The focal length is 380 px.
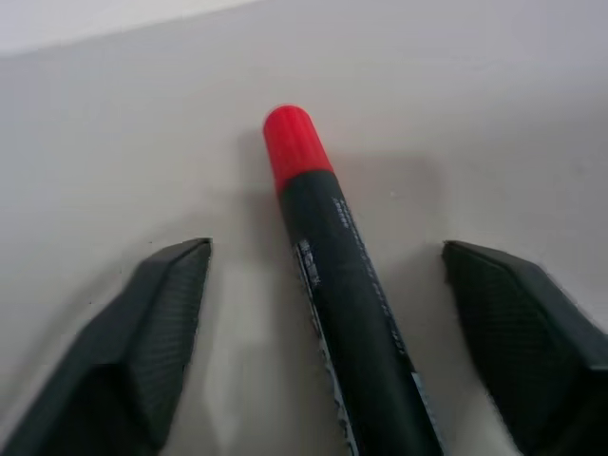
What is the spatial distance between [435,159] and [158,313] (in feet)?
0.30

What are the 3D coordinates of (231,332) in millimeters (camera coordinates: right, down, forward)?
(-18, 26, 93)

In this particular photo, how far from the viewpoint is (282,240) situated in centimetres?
10.8

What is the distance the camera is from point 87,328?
0.203ft

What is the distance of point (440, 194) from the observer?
0.365 ft

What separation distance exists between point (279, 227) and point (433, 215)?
0.04 meters

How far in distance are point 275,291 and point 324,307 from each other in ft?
0.07

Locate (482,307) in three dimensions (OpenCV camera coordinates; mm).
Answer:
(39, 17, 81)

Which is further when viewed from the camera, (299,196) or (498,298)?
(299,196)

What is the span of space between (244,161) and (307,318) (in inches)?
2.30

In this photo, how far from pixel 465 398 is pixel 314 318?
0.04m

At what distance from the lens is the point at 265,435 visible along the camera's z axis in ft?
0.26

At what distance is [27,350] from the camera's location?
0.09m

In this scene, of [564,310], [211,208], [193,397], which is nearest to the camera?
[564,310]

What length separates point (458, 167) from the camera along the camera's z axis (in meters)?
0.12

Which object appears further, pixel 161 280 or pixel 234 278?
pixel 234 278

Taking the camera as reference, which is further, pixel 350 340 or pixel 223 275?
pixel 223 275

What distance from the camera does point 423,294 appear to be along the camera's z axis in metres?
0.10

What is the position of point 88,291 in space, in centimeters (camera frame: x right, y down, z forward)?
(-5.8, 1.7, 10.1)

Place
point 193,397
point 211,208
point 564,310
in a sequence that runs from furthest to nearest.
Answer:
1. point 211,208
2. point 193,397
3. point 564,310

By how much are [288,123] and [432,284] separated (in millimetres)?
62

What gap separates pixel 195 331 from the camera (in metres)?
0.09

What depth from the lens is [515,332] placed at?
0.07 m
